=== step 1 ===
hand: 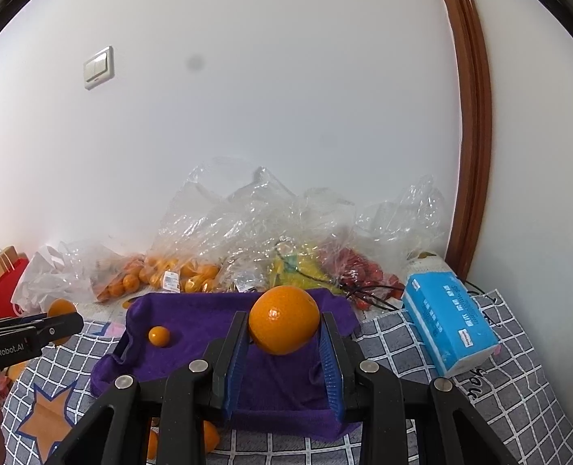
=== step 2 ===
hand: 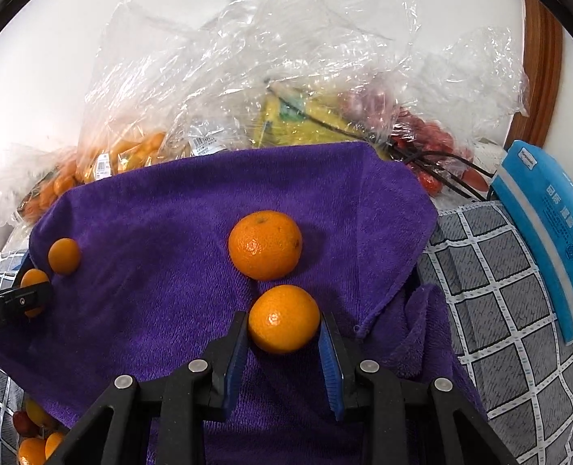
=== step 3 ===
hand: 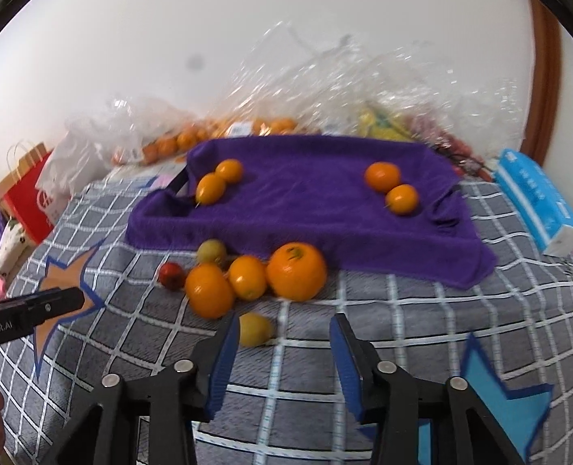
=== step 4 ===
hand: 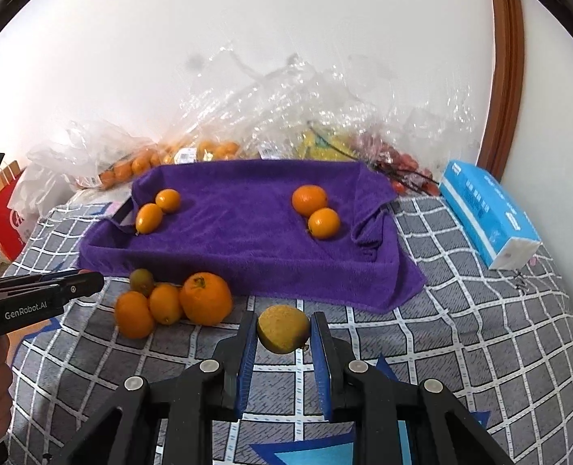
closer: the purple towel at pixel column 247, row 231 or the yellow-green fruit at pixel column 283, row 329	the yellow-green fruit
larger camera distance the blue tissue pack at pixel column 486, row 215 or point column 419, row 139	point column 419, row 139
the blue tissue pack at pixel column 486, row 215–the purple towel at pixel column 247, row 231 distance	0.28 meters
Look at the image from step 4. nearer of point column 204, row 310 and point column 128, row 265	point column 204, row 310
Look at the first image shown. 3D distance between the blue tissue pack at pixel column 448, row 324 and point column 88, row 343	0.59 meters
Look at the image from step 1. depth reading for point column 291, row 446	0.20 meters
